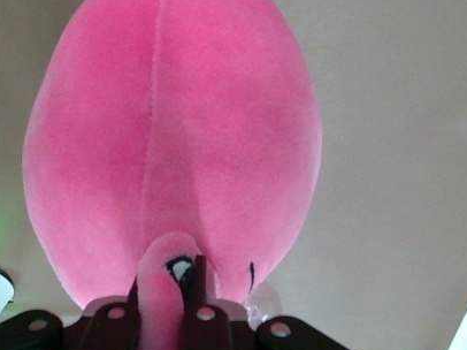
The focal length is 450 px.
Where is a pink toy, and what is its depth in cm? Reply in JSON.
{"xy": [173, 141], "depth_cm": 15.9}
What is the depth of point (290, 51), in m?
0.19
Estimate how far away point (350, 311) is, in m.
0.94
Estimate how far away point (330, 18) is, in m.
0.52
